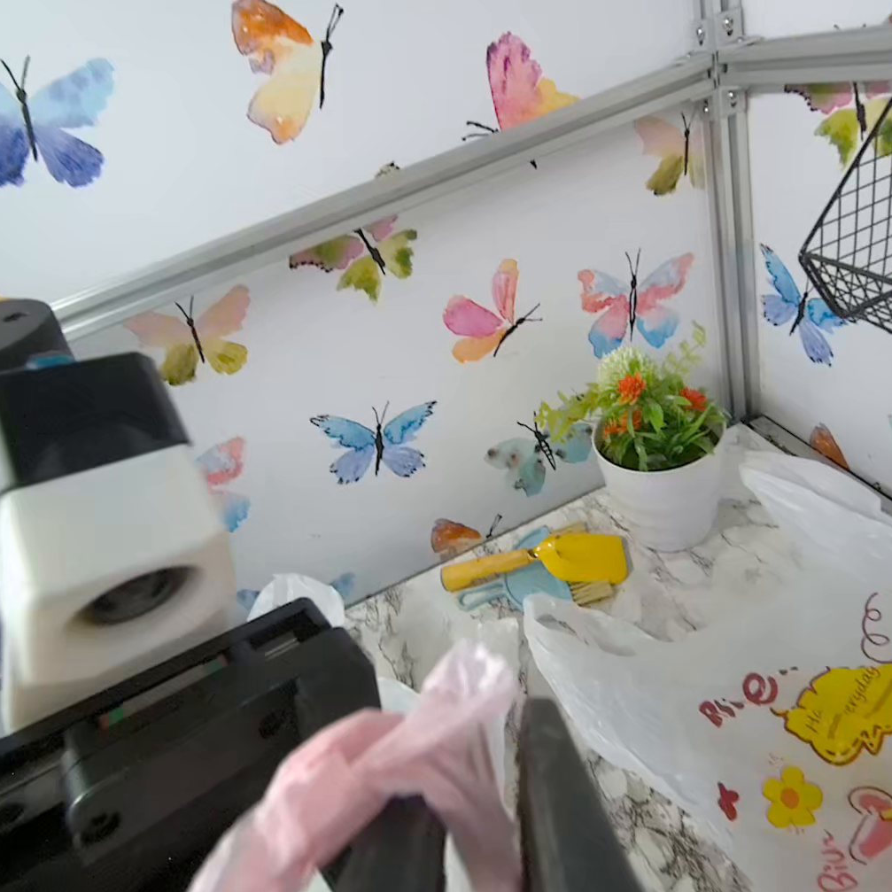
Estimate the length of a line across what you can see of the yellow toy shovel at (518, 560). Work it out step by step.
Real size ≈ 18.7 cm
Edge pixels: (452, 564), (626, 556)
Size in the image = √((626 − 452)² + (564 − 556)²) = 174 px
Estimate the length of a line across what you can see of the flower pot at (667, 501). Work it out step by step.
Real size ≈ 10.1 cm
Edge pixels: (612, 501), (719, 500)
Size in the image = √((719 − 612)² + (501 − 500)²) = 107 px
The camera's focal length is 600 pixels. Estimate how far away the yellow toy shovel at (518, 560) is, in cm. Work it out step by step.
Depth = focal length × real size / size in the image = 600 × 18.7 / 174 = 64.5 cm
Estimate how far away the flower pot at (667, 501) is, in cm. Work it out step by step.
Depth = focal length × real size / size in the image = 600 × 10.1 / 107 = 56.6 cm
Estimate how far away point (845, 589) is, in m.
0.478
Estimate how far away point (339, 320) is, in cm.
63.1
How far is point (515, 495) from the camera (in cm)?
77.1
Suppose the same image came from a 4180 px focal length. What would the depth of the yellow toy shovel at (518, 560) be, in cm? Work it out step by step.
Depth = focal length × real size / size in the image = 4180 × 18.7 / 174 = 449.2 cm
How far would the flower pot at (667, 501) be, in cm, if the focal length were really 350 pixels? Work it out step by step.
Depth = focal length × real size / size in the image = 350 × 10.1 / 107 = 33.0 cm
